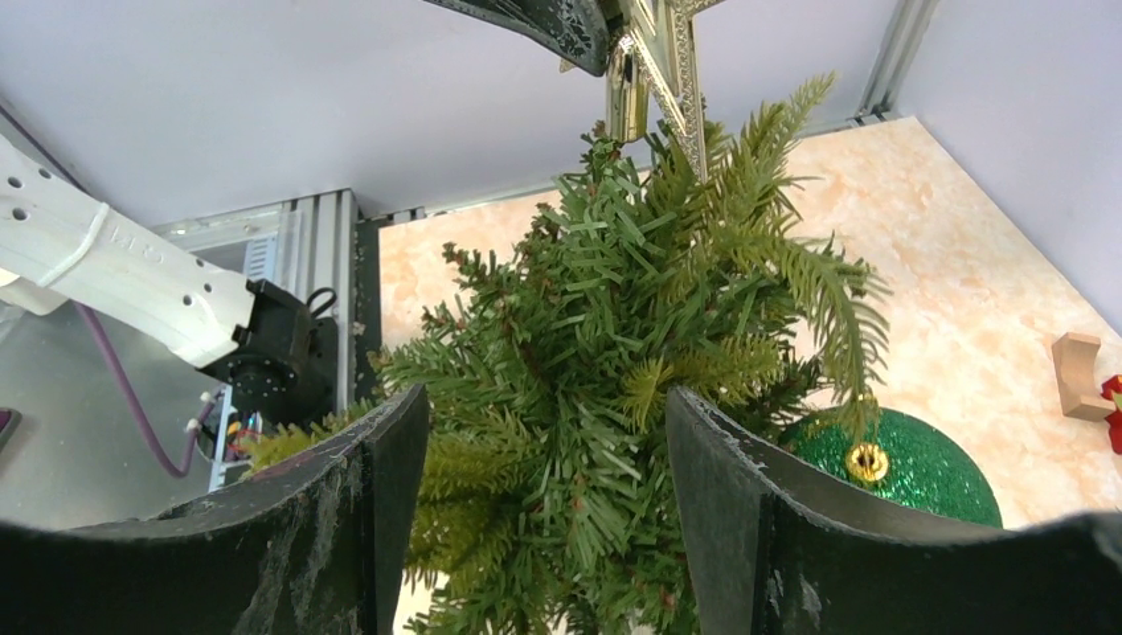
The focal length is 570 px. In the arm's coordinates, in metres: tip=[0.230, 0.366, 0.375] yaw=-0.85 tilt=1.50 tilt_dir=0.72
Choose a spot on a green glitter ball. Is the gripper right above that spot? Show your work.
Green glitter ball: at (937, 483)
Where the gripper would land: (559, 488)
Error right in the image ≈ 0.115 m
Error up in the image ≈ -0.010 m
Image right, in the arm's axes = (cos(yaw), sin(yaw)) = (cos(-0.85), sin(-0.85)) = (0.660, -0.751)
Image up, in the arm's axes = (-sin(yaw), cos(yaw)) = (0.751, 0.660)
Move = error right × image right + error up × image up = 0.115 × (0.660, -0.751) + (-0.010) × (0.751, 0.660) = (0.068, -0.093) m
New position = tip + move = (0.230, 0.366) + (0.068, -0.093) = (0.298, 0.273) m
Length of the move = √(0.068² + (-0.093)²) = 0.115 m
Lined up (within 0.02 m)? 0.115 ≥ 0.02, so no
